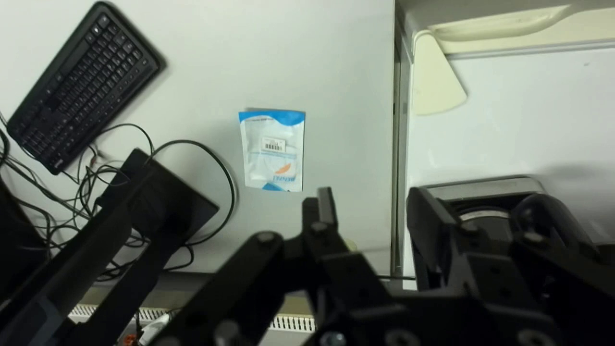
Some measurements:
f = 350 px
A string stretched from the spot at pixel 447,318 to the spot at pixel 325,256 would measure 0.036 m.
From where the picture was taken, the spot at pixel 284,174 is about 0.822 m away.
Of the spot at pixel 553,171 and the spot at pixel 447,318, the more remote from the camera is the spot at pixel 553,171.
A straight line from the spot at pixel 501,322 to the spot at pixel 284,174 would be 0.752 m long.
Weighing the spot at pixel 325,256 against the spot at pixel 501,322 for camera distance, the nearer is the spot at pixel 501,322.
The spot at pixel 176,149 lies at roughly 0.836 m from the camera.
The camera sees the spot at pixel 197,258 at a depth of 1.032 m.
